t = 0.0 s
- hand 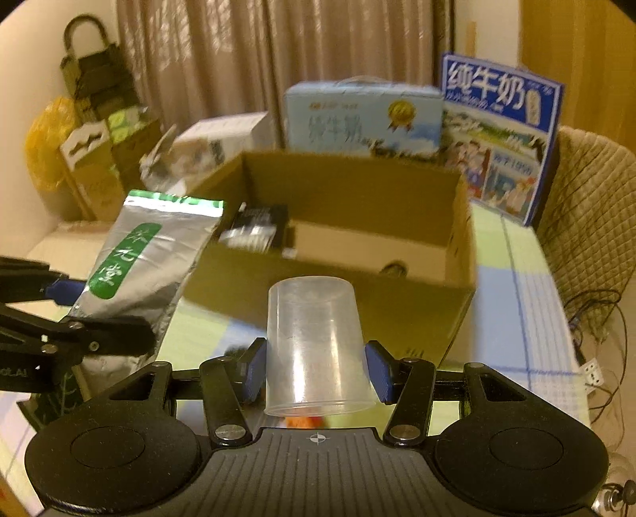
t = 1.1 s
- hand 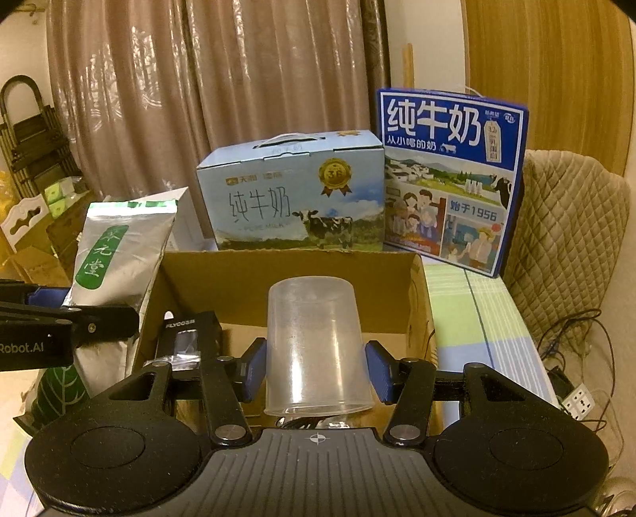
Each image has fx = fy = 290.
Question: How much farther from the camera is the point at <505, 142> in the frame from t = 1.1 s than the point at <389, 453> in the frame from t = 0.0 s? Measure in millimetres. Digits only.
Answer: 258

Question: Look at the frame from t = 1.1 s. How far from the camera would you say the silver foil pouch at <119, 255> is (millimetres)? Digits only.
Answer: 158

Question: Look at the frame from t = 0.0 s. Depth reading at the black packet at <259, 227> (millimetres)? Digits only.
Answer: 410

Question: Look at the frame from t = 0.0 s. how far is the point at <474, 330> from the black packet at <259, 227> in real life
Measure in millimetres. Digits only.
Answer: 314

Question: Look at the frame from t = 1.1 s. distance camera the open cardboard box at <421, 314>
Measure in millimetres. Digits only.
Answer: 247

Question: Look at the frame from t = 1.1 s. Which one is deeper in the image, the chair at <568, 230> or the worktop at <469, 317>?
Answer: chair

